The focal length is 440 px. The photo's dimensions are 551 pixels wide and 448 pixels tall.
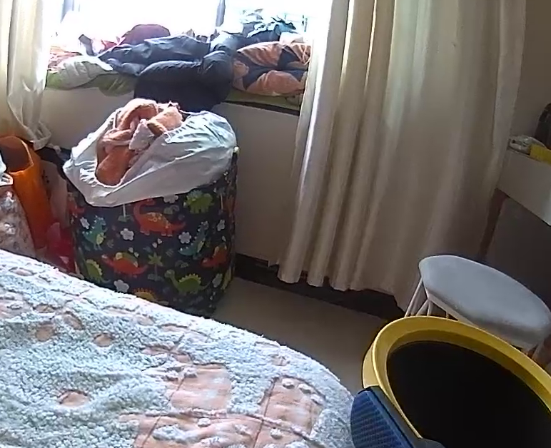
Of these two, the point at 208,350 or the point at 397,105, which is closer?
the point at 208,350

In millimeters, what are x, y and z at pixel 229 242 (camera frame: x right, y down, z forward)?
(-144, 59, 1370)

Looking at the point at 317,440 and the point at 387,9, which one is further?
the point at 387,9

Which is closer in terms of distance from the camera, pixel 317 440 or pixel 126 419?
pixel 126 419

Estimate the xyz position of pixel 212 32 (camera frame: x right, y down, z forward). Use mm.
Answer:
(-216, -778, 1650)

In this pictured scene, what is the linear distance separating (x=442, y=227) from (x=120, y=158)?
989mm

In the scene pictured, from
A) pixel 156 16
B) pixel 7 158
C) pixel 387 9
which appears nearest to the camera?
pixel 387 9

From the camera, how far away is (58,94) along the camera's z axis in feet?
5.170

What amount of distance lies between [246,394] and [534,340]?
699 mm

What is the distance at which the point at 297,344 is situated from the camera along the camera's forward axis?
1317 millimetres

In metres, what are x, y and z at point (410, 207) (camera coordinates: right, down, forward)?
(0.445, -0.060, 1.401)

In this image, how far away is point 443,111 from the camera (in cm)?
126.8

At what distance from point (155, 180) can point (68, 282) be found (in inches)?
27.86

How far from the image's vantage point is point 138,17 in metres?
2.048

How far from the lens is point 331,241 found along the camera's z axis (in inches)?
55.67

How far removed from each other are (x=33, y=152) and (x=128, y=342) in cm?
144.6

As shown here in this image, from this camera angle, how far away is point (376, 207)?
54.34 inches

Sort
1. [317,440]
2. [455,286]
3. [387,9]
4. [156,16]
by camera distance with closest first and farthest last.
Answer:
[317,440] < [455,286] < [387,9] < [156,16]

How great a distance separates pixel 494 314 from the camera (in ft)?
2.542

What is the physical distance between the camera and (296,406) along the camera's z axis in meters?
0.339

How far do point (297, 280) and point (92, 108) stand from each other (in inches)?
40.18

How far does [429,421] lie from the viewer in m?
0.480

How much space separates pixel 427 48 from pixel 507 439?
1168 millimetres
